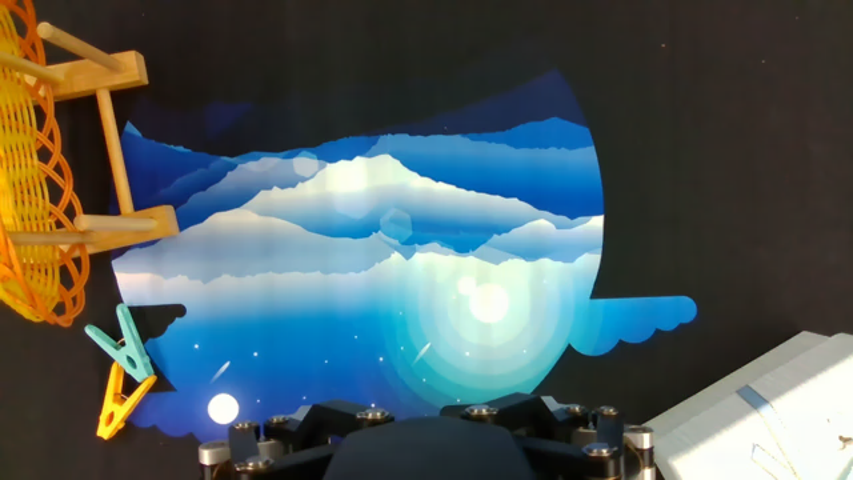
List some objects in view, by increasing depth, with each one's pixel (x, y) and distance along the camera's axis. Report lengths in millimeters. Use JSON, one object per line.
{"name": "white box", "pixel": [787, 414], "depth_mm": 380}
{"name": "yellow woven basket", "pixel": [41, 283], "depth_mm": 388}
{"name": "wooden rack", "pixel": [97, 74], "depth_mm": 425}
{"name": "yellow clothespin", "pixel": [116, 410], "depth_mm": 432}
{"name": "teal clothespin", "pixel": [132, 356], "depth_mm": 432}

